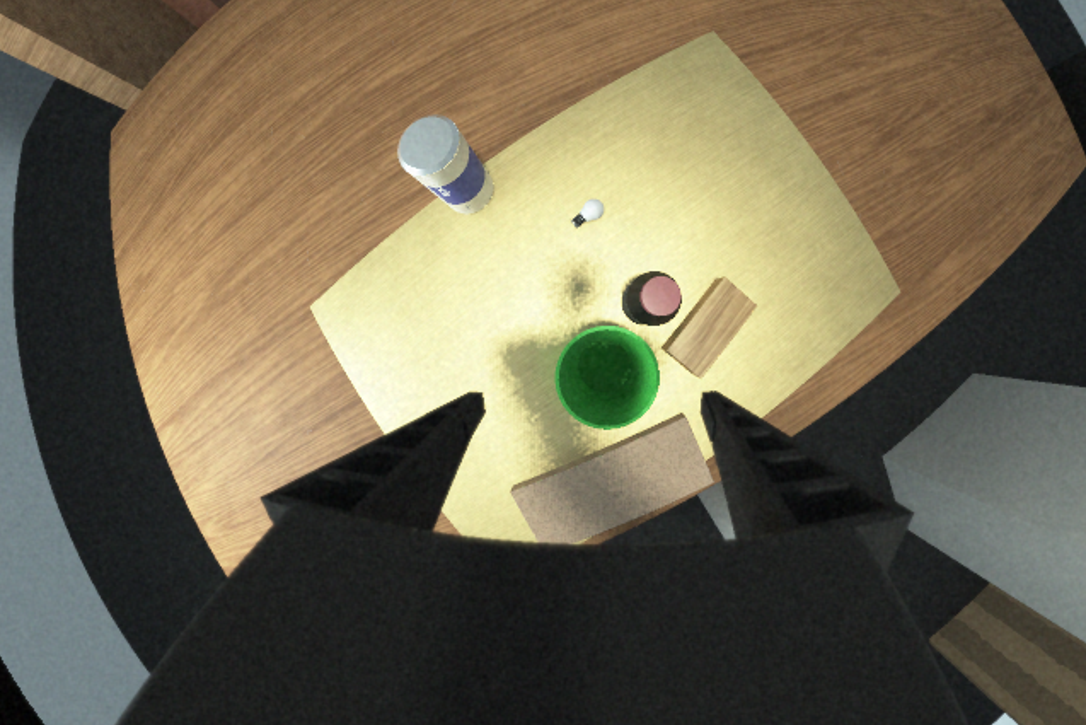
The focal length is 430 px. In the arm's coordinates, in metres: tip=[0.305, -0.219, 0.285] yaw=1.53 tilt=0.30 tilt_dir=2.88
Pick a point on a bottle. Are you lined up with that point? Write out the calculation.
Bottle: pixel (652, 299)
Going straight down, the gripper lands at: (591, 348)
Offset right in the image ≈ 0.046 m
Offset up in the image ≈ 0.043 m
Image right, in the arm's axes = (cos(yaw), sin(yaw)) = (cos(1.53), sin(1.53)) = (0.041, 0.999)
Image up, in the arm's axes = (-sin(yaw), cos(yaw)) = (-0.999, 0.041)
Move = offset right × image right + offset up × image up = 0.046 × (0.041, 0.999) + 0.043 × (-0.999, 0.041) = (-0.041, 0.048) m
New position = tip + move = (0.305, -0.219) + (-0.041, 0.048) = (0.264, -0.171) m
Distance to move = √((-0.041)² + 0.048²) = 0.063 m
Lined up (within 0.02 m)? 0.063 ≥ 0.02, so no
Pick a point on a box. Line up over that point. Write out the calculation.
Box: pixel (614, 483)
Going straight down, the gripper lands at: (591, 348)
Offset right in the image ≈ 0.022 m
Offset up in the image ≈ -0.135 m
Image right, in the arm's axes = (cos(yaw), sin(yaw)) = (cos(1.53), sin(1.53)) = (0.041, 0.999)
Image up, in the arm's axes = (-sin(yaw), cos(yaw)) = (-0.999, 0.041)
Move = offset right × image right + offset up × image up = 0.022 × (0.041, 0.999) + (-0.135) × (-0.999, 0.041) = (0.136, 0.016) m
New position = tip + move = (0.305, -0.219) + (0.136, 0.016) = (0.441, -0.203) m
Distance to move = √(0.136² + 0.016²) = 0.137 m
Lined up before moving (within 0.02 m)? 0.137 ≥ 0.02, so no
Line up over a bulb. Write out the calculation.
Bulb: pixel (589, 212)
Going straight down, the gripper lands at: (591, 348)
Offset right in the image ≈ 0.000 m
Offset up in the image ≈ 0.133 m
Image right, in the arm's axes = (cos(yaw), sin(yaw)) = (cos(1.53), sin(1.53)) = (0.041, 0.999)
Image up, in the arm's axes = (-sin(yaw), cos(yaw)) = (-0.999, 0.041)
Move = offset right × image right + offset up × image up = 0.000 × (0.041, 0.999) + 0.133 × (-0.999, 0.041) = (-0.133, 0.005) m
New position = tip + move = (0.305, -0.219) + (-0.133, 0.005) = (0.172, -0.214) m
Distance to move = √((-0.133)² + 0.005²) = 0.133 m
Lined up before moving (within 0.02 m)? 0.133 ≥ 0.02, so no
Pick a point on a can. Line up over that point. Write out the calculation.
Can: pixel (445, 162)
Going straight down, the gripper lands at: (591, 348)
Offset right in the image ≈ -0.109 m
Offset up in the image ≈ 0.149 m
Image right, in the arm's axes = (cos(yaw), sin(yaw)) = (cos(1.53), sin(1.53)) = (0.041, 0.999)
Image up, in the arm's axes = (-sin(yaw), cos(yaw)) = (-0.999, 0.041)
Move = offset right × image right + offset up × image up = -0.109 × (0.041, 0.999) + 0.149 × (-0.999, 0.041) = (-0.153, -0.103) m
New position = tip + move = (0.305, -0.219) + (-0.153, -0.103) = (0.152, -0.322) m
Distance to move = √((-0.153)² + (-0.103)²) = 0.184 m
Lined up before moving (within 0.02 m)? 0.184 ≥ 0.02, so no
